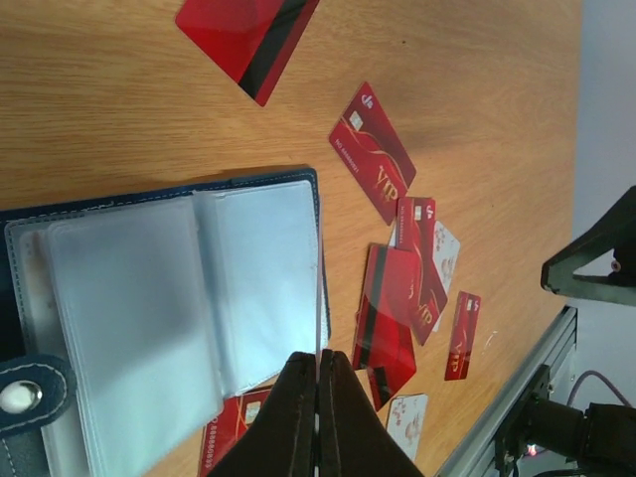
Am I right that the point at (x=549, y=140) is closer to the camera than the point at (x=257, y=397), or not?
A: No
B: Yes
A

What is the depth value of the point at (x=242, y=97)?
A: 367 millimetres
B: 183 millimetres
B

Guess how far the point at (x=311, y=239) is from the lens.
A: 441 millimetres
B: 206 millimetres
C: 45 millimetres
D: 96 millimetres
B

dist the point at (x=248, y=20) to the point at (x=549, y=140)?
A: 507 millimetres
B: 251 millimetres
A

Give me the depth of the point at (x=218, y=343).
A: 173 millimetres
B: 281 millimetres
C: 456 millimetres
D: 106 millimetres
A

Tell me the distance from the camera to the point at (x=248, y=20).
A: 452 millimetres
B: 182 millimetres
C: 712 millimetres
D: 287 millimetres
B

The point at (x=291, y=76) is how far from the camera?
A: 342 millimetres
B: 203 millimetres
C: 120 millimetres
B

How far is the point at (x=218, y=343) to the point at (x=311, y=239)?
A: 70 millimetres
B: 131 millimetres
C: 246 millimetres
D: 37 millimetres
A

